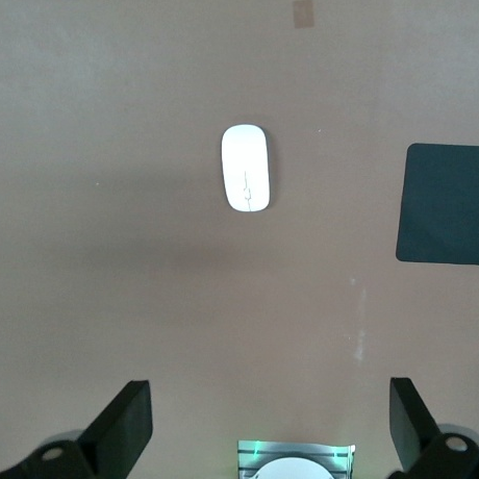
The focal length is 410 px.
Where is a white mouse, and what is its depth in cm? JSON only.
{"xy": [245, 141], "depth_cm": 50.8}
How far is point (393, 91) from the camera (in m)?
0.50
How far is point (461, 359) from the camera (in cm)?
61.1
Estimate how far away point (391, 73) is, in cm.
49.1
